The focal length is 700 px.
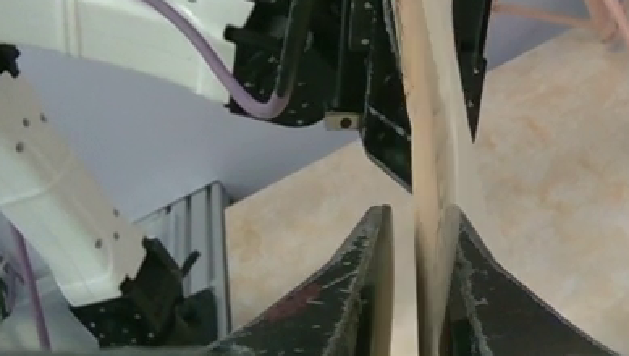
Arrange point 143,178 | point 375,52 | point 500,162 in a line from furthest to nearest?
point 143,178, point 500,162, point 375,52

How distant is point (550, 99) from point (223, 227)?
1.384 ft

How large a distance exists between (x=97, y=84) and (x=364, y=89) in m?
0.602

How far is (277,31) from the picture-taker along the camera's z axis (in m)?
0.422

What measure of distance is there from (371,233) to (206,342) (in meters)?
0.628

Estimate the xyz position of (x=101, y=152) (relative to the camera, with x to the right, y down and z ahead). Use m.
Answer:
(-0.262, -0.034, 0.933)

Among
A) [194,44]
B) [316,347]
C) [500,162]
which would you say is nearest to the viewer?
[316,347]

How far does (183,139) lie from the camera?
93.9 centimetres

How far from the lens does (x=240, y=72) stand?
17.24 inches

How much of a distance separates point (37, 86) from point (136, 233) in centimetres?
33.1

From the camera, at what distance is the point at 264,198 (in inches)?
35.34

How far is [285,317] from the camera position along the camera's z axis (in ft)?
0.297

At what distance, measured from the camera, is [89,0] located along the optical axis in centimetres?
43.8

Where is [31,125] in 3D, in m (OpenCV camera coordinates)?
(-0.203, -0.040, 0.548)

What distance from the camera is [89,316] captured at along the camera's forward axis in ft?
2.059

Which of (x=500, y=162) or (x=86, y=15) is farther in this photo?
(x=500, y=162)

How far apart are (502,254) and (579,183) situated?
0.107m

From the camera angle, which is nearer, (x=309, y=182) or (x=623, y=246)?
(x=623, y=246)

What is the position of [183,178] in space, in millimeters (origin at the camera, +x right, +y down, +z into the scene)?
(-168, -1, 972)

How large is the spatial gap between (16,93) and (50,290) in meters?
0.467

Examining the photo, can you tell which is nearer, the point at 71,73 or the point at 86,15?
the point at 86,15

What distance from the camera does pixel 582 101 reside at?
734 millimetres

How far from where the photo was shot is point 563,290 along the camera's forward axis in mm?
571
